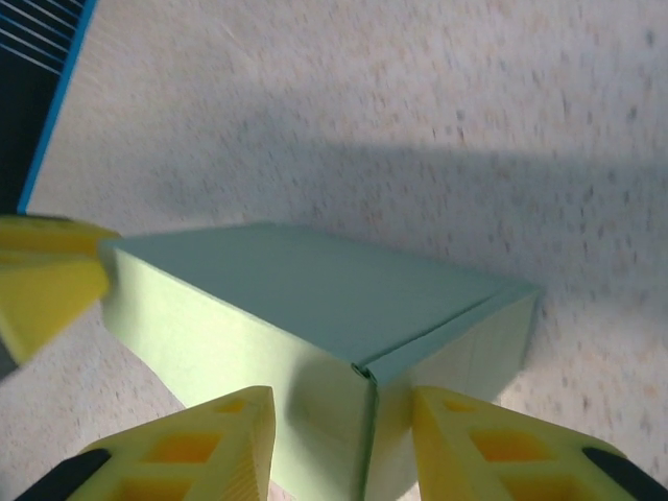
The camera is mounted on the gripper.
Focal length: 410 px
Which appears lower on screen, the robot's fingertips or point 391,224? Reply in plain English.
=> The robot's fingertips are lower in the photo.
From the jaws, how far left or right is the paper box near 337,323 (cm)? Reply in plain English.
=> Lining my fingers up with the paper box near 337,323 takes a sideways move of 0.1 centimetres to the left.
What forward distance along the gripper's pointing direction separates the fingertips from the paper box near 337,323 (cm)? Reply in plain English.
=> Looking down the gripper's axis, the fingertips are behind the paper box near 337,323 by 1.9 centimetres.
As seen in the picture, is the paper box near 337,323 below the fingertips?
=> No.
